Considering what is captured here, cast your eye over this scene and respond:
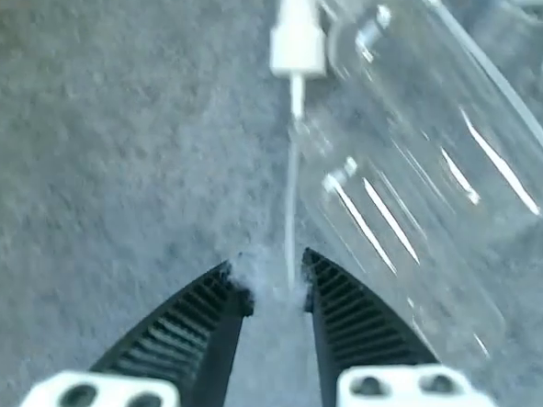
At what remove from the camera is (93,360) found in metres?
0.267

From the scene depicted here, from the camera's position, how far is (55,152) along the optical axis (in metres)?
0.236

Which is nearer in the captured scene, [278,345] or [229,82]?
[229,82]

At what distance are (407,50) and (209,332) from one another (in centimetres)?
13.7

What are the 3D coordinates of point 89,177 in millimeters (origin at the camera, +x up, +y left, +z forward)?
(14, 103, 233)

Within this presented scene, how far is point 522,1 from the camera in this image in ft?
0.510

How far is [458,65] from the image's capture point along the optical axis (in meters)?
0.167

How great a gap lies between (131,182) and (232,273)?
0.417 feet

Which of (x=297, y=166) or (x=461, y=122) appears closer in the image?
(x=461, y=122)

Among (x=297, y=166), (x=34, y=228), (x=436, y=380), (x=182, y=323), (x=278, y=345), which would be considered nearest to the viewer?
(x=436, y=380)

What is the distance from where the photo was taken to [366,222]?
0.192 metres

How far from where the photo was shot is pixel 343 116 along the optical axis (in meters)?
0.184

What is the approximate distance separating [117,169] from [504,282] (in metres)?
0.197

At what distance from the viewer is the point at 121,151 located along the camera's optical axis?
222mm

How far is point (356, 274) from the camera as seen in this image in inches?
7.88

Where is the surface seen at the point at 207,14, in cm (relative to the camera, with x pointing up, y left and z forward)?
(8.8, 3.0, 19.1)

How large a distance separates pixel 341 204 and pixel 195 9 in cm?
11.3

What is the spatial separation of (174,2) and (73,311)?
0.193 m

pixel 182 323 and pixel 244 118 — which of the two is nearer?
pixel 182 323

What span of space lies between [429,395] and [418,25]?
14.4cm

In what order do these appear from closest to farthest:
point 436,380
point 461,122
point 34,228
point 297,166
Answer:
point 436,380, point 461,122, point 297,166, point 34,228

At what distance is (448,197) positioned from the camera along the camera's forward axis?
180mm

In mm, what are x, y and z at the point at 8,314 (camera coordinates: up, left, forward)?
(-75, 178, 280)
